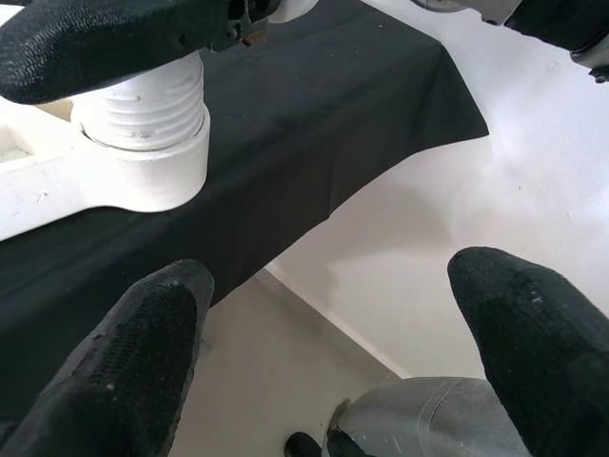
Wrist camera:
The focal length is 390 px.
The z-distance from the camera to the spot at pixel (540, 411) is 6.6 cm.
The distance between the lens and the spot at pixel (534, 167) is 44.1 cm.
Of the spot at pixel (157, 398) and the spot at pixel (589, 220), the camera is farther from the spot at pixel (589, 220).
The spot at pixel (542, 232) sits 47.5 cm from the camera.
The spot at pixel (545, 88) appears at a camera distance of 39.3 cm.
